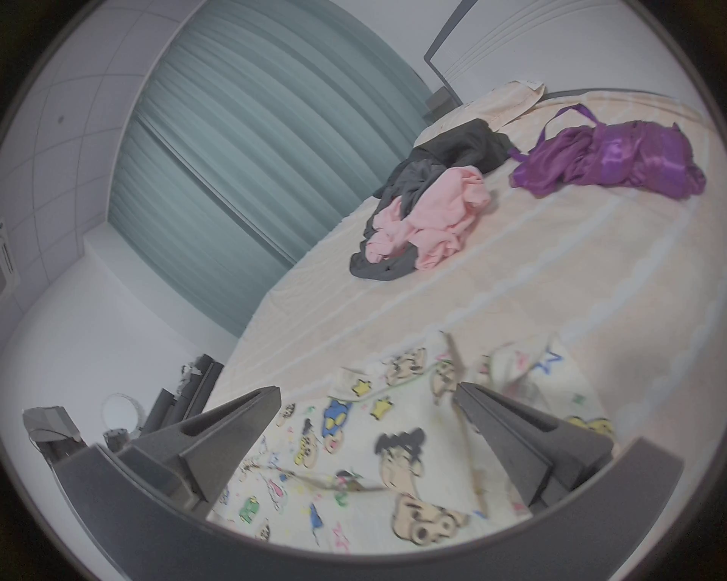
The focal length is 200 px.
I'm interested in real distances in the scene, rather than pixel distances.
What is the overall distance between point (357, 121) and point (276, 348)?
149.1 centimetres

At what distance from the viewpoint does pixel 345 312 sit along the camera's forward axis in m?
0.376

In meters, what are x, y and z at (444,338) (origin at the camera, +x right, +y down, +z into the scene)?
(0.074, 0.044, 0.168)

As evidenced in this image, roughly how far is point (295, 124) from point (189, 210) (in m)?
1.236

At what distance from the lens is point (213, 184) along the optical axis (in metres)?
1.280

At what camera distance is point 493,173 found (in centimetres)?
31.9

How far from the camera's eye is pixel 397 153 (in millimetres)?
1274

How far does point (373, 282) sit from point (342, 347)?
0.138 m

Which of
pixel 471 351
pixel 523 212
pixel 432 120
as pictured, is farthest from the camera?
pixel 432 120

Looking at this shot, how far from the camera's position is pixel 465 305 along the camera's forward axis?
0.644 feet

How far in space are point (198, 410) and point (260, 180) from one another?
2.325m

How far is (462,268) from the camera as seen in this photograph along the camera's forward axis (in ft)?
0.769

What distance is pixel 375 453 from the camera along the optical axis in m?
0.129

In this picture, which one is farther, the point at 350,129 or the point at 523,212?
the point at 350,129

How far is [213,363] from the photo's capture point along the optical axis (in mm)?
1954

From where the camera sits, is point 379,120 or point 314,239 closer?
point 379,120

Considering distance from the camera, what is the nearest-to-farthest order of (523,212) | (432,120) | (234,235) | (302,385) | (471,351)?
(471,351) → (523,212) → (302,385) → (432,120) → (234,235)

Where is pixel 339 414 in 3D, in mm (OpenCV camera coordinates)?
(-24, 128, 180)

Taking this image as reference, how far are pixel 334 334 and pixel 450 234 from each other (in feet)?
0.827

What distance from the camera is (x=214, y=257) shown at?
1.656m

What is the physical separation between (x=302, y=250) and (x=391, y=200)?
1.443 meters

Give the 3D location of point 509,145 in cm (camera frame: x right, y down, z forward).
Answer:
(32.3, -32.0, 30.5)

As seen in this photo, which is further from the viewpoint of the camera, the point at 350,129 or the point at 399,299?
the point at 350,129
